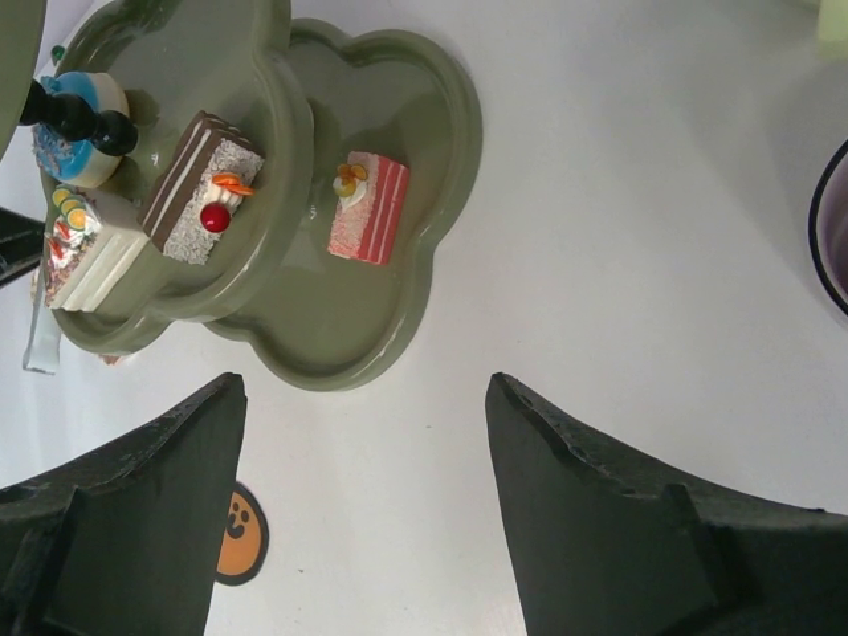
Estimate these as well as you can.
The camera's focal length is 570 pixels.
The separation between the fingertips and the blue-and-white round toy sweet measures 10.0 inches.
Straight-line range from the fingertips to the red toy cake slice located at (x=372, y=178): 8.8 inches.
